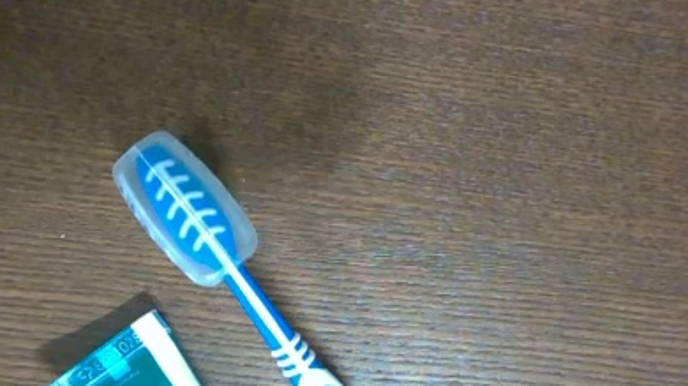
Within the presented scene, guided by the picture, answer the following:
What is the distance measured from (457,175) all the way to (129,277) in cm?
9.2

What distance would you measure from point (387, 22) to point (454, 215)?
0.055 meters

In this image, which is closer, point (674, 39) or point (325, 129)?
point (325, 129)

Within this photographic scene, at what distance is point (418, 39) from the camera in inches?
6.17

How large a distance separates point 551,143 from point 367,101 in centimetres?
5.3

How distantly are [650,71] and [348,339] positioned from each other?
11.2 cm

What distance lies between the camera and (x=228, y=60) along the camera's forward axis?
5.74 inches

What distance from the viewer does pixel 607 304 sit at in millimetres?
175

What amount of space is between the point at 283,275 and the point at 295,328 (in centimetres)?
1.5

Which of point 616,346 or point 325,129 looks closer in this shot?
point 325,129

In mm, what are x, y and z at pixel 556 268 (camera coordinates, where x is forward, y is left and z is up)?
(170, -60, -22)

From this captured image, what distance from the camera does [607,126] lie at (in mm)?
171

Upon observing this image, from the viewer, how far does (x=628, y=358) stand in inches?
7.00

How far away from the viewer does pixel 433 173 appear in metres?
0.160

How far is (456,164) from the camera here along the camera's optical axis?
0.529ft

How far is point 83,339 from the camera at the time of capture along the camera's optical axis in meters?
0.141

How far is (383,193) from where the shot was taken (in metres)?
0.157

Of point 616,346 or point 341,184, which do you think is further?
point 616,346

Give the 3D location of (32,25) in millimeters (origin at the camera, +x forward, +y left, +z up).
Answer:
(134, 76, 41)

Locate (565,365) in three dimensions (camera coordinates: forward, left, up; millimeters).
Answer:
(173, -64, -51)
